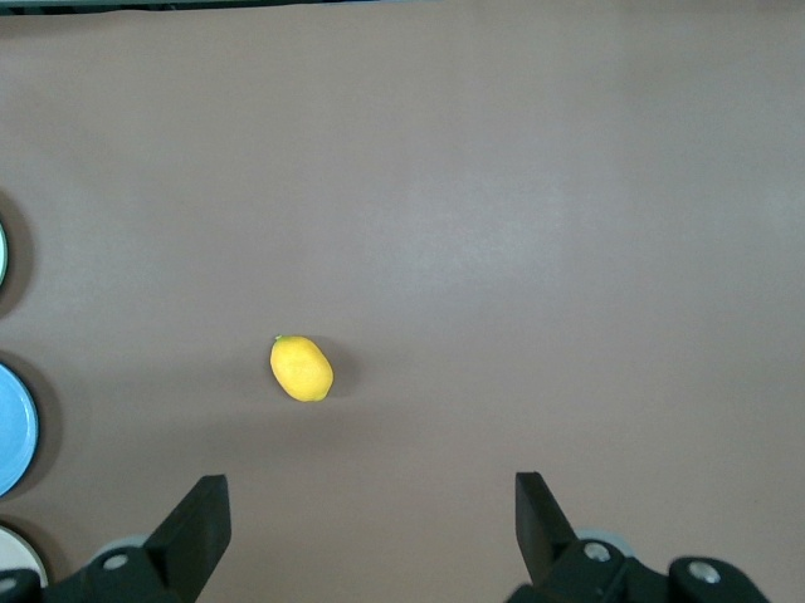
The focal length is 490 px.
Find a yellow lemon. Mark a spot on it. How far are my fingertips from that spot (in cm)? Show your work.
Where the fingertips would meet: at (373, 480), depth ≈ 16.4 cm
Yellow lemon: at (302, 367), depth ≈ 56.8 cm
Forward = object depth - fingertip depth = 56.8 - 16.4 = 40.4 cm
Right of the fingertips ≈ -10.9 cm
Down from the fingertips ≈ 1.5 cm
Straight-line distance = √(forward² + right² + down²) = √(40.4² + (-10.9)² + 1.5²) = 41.9 cm
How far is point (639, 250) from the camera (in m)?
0.625
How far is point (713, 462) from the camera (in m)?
0.638
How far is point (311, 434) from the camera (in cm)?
62.4
